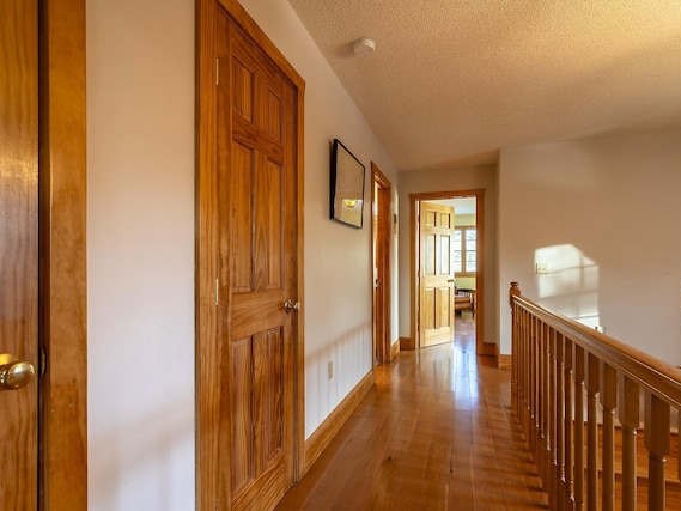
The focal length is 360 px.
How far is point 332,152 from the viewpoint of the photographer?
7.60ft

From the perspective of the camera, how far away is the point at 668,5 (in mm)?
1724

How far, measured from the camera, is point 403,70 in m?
2.33

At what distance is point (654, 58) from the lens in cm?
218

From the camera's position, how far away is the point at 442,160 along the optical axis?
4.40 meters

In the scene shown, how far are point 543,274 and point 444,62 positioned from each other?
2.61 metres

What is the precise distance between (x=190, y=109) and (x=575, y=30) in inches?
81.5

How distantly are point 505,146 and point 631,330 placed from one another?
226 cm

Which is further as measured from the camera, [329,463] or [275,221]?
[329,463]

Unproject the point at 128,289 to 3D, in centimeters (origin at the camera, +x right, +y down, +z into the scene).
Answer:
(-53, 8, 90)

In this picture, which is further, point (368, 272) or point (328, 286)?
point (368, 272)

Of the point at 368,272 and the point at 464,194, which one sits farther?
the point at 464,194

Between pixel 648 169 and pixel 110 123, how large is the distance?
4524mm

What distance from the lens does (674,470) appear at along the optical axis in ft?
5.85

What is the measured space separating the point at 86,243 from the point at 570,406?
1693 mm

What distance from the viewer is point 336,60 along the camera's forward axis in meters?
2.23

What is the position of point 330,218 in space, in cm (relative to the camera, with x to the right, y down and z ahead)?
(-6, -24, 228)

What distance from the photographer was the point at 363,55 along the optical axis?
84.4 inches

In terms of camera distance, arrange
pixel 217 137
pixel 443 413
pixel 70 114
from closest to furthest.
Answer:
pixel 70 114 → pixel 217 137 → pixel 443 413

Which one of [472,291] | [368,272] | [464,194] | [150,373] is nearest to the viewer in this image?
[150,373]

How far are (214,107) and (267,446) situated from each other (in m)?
1.40

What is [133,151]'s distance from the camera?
913 mm

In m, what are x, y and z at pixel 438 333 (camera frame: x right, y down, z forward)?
(1.41, 1.11, 5.09)
